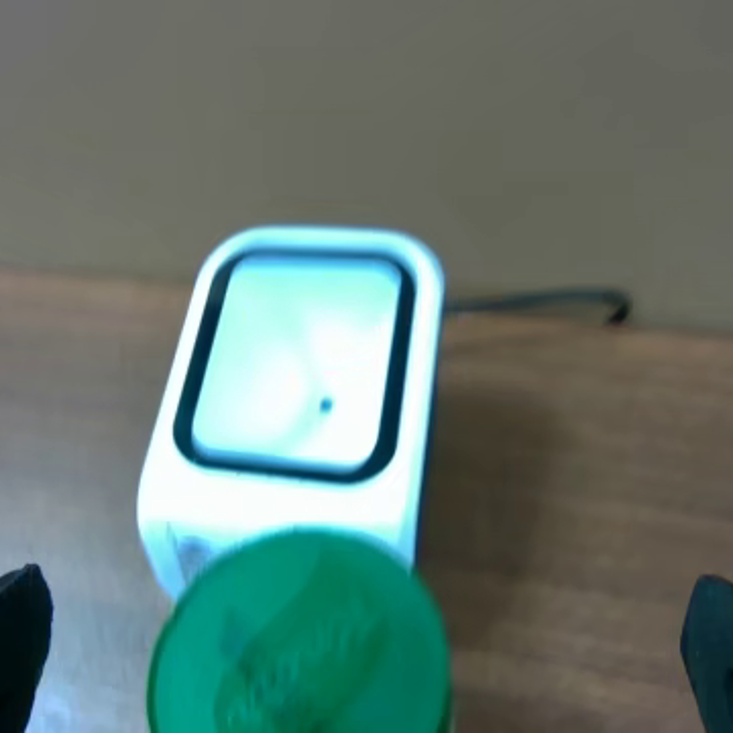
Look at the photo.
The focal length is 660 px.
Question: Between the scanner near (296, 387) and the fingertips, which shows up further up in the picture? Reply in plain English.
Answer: The scanner near (296, 387) is further up in the picture.

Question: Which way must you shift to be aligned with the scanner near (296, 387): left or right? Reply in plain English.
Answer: Measured against the claw, the scanner near (296, 387) lies left.

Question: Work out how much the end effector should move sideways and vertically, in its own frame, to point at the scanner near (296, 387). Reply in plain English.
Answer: The alignment correction needed for the scanner near (296, 387) in the tool frame is 2.3 cm left and 2.4 cm down.

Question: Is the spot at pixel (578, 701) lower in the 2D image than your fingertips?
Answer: Yep.

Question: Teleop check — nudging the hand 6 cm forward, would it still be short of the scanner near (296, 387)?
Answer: Yep.

